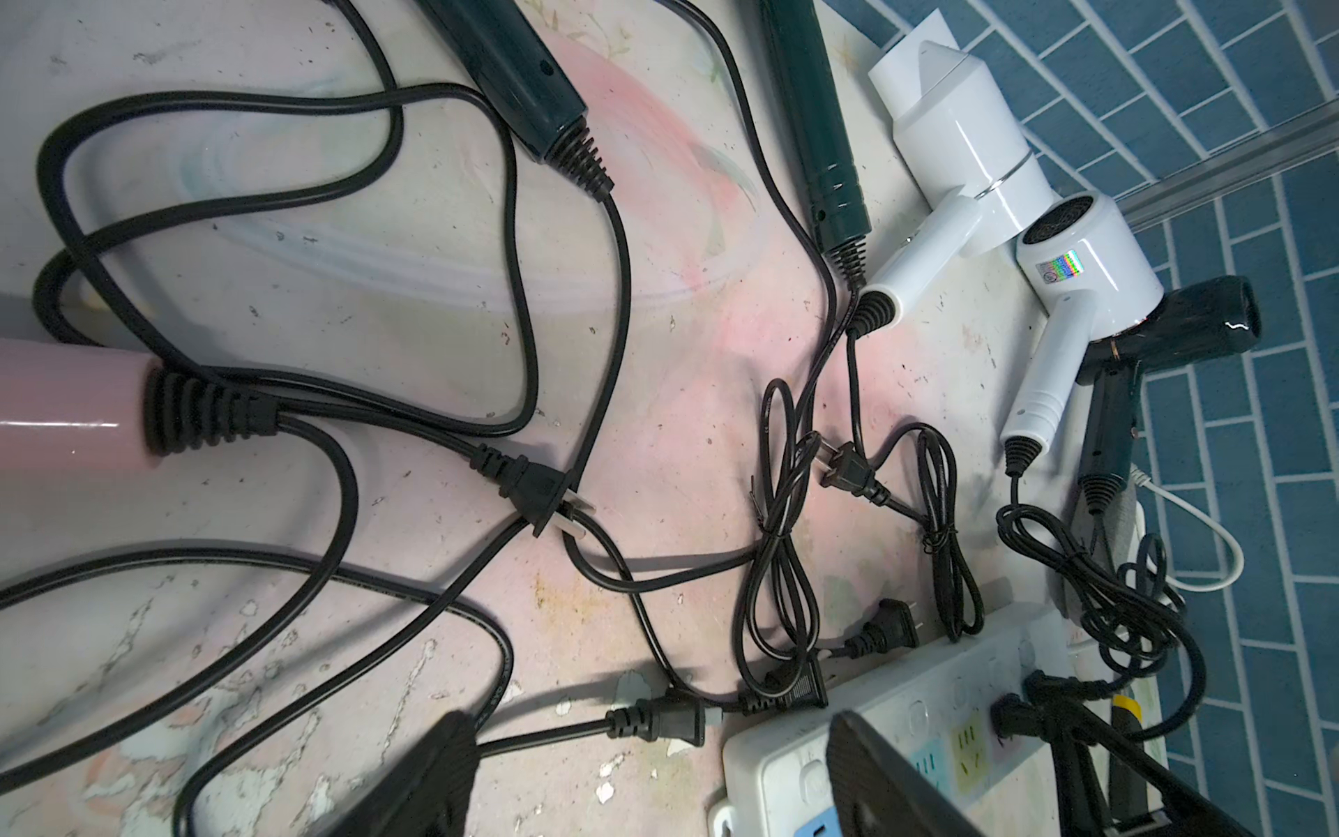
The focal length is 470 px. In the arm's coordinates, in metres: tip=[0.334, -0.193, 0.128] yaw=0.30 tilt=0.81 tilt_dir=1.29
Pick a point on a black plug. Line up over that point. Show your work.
Black plug: pixel (890, 632)
Spot straight below the gripper: (516, 628)
Gap right in the picture ≈ 0.216 m
Gap up in the picture ≈ -0.019 m
Picture right, in the arm's axes = (cos(yaw), sin(yaw)) = (cos(0.30), sin(0.30)) = (0.955, 0.296)
Picture up, in the arm's axes = (-sin(yaw), cos(yaw)) = (-0.296, 0.955)
Move = gap right · picture right + gap up · picture up = 0.216 · (0.955, 0.296) + (-0.019) · (-0.296, 0.955) = (0.212, 0.046) m
New position = tip + move = (0.334, -0.193) + (0.212, 0.046) = (0.546, -0.147) m
Length of the move = √(0.212² + 0.046²) = 0.217 m
Lined up before the move (within 0.02 m)? 0.217 ≥ 0.02, so no
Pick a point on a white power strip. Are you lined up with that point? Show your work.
White power strip: pixel (923, 699)
Spot straight below the gripper: (516, 628)
Gap right in the picture ≈ 0.219 m
Gap up in the picture ≈ -0.050 m
Picture right, in the arm's axes = (cos(yaw), sin(yaw)) = (cos(0.30), sin(0.30)) = (0.955, 0.296)
Picture up, in the arm's axes = (-sin(yaw), cos(yaw)) = (-0.296, 0.955)
Move = gap right · picture right + gap up · picture up = 0.219 · (0.955, 0.296) + (-0.050) · (-0.296, 0.955) = (0.224, 0.017) m
New position = tip + move = (0.334, -0.193) + (0.224, 0.017) = (0.558, -0.176) m
Length of the move = √(0.224² + 0.017²) = 0.225 m
Lined up (within 0.02 m)? 0.225 ≥ 0.02, so no
